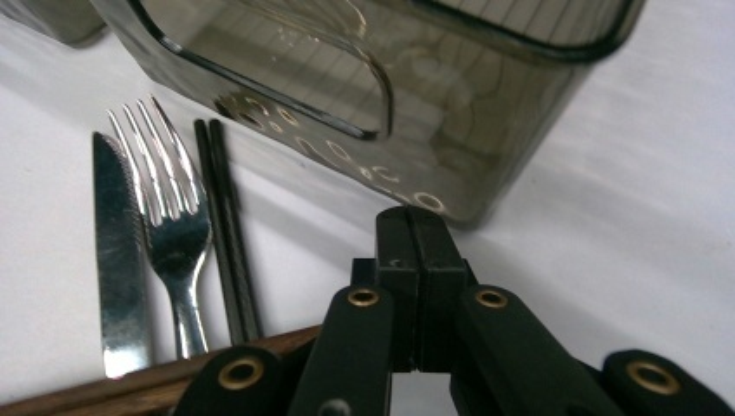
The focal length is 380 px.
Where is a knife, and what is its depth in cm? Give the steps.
Location: (117, 260)
Opposite edges: (96, 255), (144, 251)
Apparent span = √((144 - 96)² + (255 - 251)²) = 48 px
Actual span ≈ 1.6 cm
Depth = focal length · actual span / apparent span = 380 · 1.6 / 48 = 12.7 cm
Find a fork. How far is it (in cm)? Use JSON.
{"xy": [174, 215], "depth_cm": 13.0}
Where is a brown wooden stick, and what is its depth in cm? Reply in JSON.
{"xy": [129, 389], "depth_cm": 8.4}
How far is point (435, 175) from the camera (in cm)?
10.3
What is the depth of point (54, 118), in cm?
15.3
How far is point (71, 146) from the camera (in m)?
0.147
